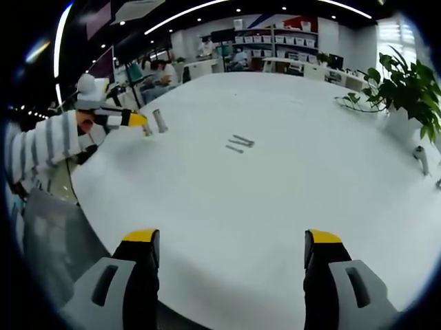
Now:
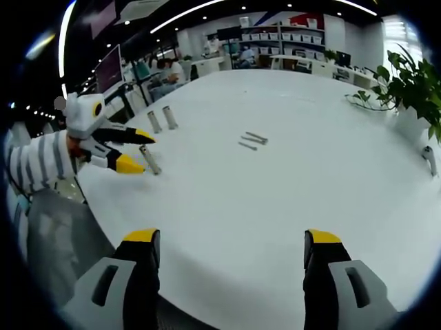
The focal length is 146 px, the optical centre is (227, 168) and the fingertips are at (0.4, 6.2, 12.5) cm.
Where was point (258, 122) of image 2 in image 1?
[247, 125]
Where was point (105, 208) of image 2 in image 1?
[98, 210]
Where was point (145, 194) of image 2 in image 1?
[137, 196]
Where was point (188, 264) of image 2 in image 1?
[185, 266]
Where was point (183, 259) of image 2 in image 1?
[179, 261]
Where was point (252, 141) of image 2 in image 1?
[239, 144]
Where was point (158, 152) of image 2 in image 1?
[149, 156]
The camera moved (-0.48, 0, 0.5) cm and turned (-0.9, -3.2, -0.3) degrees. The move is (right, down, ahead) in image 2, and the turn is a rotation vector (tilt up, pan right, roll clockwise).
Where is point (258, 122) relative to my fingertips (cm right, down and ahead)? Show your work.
Same point in image 1: (247, 125)
Lens distortion: small
Without the rotation = (247, 125) rotated by (0.9, 3.2, 0.3) degrees = (256, 122)
Disparity in x = 256 - 258 = -2 px, too small to triangulate
Estimated depth ~ 31.6 cm
Right of the camera ~ 7.0 cm
Down from the camera ~ -10.3 cm
Offset = (right, down, depth) - fingertips = (7.0, -10.3, 31.6) - (0.4, 6.2, 12.5) = (6.6, -16.5, 19.1) cm
Would the fingertips close on that exact spot? no
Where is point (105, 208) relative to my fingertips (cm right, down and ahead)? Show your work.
Same point in image 1: (98, 210)
Lens distortion: too large to triangulate
Estimated depth ~ 20.8 cm
Right of the camera ~ -24.7 cm
Down from the camera ~ 8.2 cm
Offset = (right, down, depth) - fingertips = (-24.7, 8.2, 20.8) - (0.4, 6.2, 12.5) = (-25.1, 2.0, 8.3) cm
Would the fingertips close on that exact spot? no
